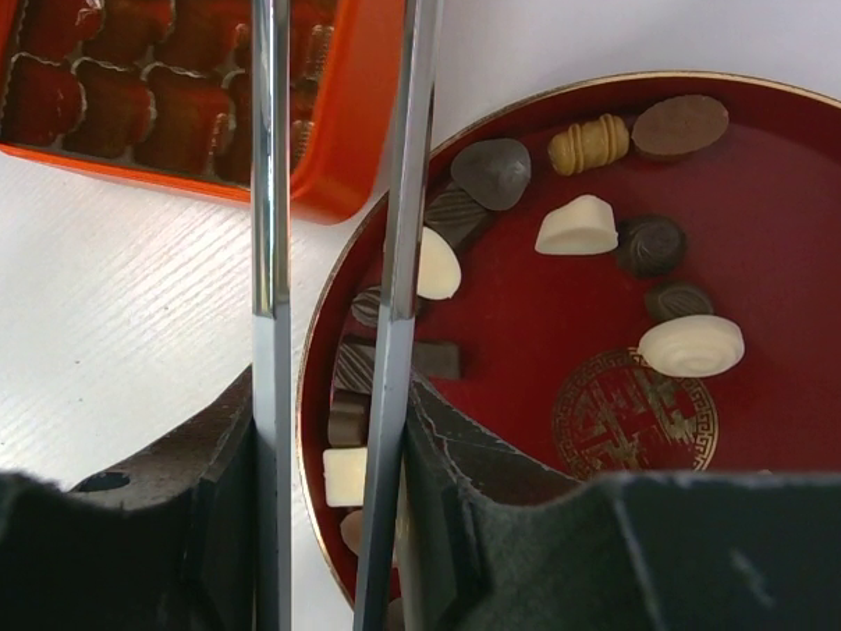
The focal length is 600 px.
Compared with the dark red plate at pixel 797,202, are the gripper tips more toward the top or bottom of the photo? bottom
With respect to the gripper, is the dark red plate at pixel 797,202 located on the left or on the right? right
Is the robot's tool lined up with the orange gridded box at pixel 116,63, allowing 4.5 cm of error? nope
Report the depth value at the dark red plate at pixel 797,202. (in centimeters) 25.6
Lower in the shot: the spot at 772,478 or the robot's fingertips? the spot at 772,478
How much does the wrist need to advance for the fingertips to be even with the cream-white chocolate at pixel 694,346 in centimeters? 5.9
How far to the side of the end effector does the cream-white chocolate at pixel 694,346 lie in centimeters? right by 14.9
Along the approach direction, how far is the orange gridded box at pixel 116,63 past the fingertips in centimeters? 18.0
